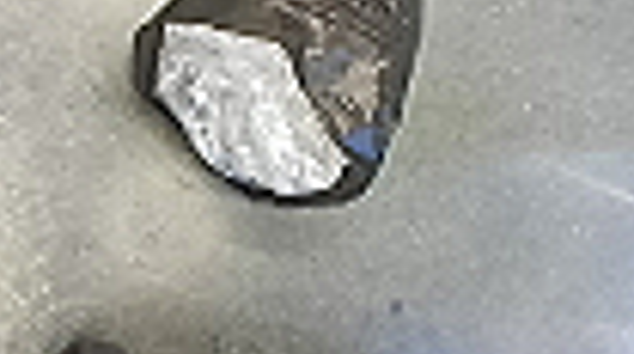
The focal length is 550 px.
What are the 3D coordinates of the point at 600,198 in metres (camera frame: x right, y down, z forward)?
(0.598, 0.045, 1.184)

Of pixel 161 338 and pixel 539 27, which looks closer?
pixel 161 338

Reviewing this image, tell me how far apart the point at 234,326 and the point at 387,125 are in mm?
342

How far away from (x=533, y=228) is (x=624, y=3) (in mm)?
589

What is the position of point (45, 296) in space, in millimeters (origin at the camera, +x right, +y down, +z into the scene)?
(-316, 138, 638)

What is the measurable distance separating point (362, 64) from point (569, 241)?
73.6 centimetres

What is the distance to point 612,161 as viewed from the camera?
3.963 feet

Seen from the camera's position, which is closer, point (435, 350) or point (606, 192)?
point (435, 350)

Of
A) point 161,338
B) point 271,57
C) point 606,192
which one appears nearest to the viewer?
point 271,57

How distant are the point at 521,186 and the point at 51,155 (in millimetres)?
813

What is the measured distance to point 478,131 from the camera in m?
1.006

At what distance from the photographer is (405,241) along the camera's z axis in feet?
2.973

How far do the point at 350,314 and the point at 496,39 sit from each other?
57.9cm

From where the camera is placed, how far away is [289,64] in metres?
0.553

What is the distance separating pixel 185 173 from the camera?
721 millimetres

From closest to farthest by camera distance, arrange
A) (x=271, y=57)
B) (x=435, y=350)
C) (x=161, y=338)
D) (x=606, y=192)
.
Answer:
1. (x=271, y=57)
2. (x=161, y=338)
3. (x=435, y=350)
4. (x=606, y=192)

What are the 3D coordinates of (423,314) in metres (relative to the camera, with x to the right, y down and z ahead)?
(0.176, 0.227, 0.921)

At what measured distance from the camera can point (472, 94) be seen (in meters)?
0.999

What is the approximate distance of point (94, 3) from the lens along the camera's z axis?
2.219 ft

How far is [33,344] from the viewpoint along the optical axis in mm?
632

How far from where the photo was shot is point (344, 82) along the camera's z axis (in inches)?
23.42

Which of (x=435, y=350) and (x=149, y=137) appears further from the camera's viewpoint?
(x=435, y=350)

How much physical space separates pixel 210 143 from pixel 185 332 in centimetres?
25.1
